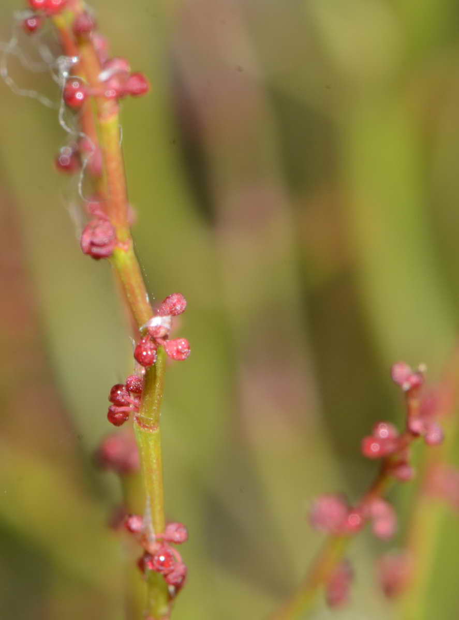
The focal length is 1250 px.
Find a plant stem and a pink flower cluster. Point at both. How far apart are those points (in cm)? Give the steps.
Plant stem: pixel (127, 282), depth ≈ 4.3 cm
Pink flower cluster: pixel (353, 516), depth ≈ 5.3 cm
Difference across the image ≈ 1.3 cm
Depth difference = 5.3 − 4.3 = 1.0 cm
Straight-line distance = √(difference across the image² + depth difference²) = √(1.3² + 1.0²) = 1.6 cm
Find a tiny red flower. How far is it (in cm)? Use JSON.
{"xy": [98, 238], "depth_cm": 4.3}
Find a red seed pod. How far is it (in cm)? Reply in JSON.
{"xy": [118, 453], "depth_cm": 5.6}
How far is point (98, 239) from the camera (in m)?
0.04
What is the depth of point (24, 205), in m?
0.07
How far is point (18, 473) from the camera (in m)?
0.07
